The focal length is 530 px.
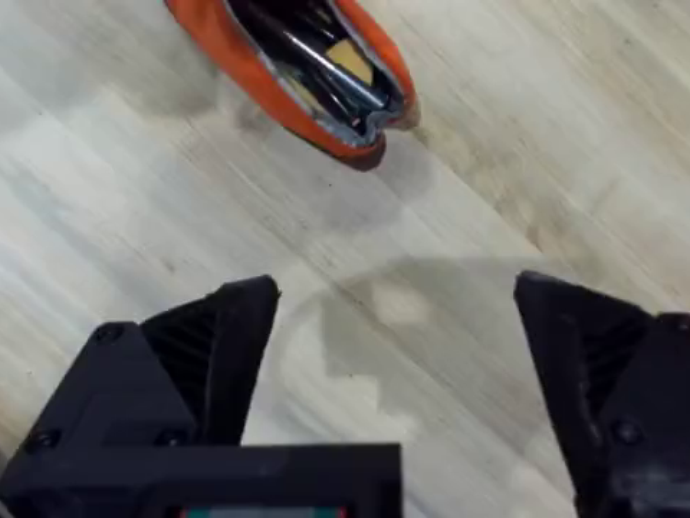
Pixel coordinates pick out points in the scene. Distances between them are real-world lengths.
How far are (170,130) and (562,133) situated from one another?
0.32 m

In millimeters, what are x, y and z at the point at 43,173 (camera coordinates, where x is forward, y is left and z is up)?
(442, 239, 69)

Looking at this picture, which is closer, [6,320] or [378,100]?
[378,100]

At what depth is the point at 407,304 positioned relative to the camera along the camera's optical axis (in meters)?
0.42

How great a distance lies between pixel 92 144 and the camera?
43.9 centimetres

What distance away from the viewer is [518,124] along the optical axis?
41.7 cm

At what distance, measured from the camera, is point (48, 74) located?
17.31 inches

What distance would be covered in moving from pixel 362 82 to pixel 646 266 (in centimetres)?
27.2

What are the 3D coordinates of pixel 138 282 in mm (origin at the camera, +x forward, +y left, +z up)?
(439, 164, -19)

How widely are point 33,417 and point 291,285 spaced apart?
231 mm

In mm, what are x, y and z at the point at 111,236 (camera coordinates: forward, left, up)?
(439, 186, 18)

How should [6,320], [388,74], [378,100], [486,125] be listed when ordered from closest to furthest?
[388,74] → [378,100] → [486,125] → [6,320]

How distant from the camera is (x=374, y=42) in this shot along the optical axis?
34.2 cm

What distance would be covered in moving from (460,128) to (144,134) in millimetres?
254

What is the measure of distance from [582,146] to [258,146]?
0.26 metres

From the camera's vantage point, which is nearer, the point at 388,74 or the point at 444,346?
the point at 388,74

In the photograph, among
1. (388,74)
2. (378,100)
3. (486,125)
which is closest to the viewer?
(388,74)

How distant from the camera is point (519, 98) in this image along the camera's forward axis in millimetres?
416

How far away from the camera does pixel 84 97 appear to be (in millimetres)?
438

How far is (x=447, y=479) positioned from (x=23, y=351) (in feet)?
1.17

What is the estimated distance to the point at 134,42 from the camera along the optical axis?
17.12 inches

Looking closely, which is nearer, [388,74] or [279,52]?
[388,74]

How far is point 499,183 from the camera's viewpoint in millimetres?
418
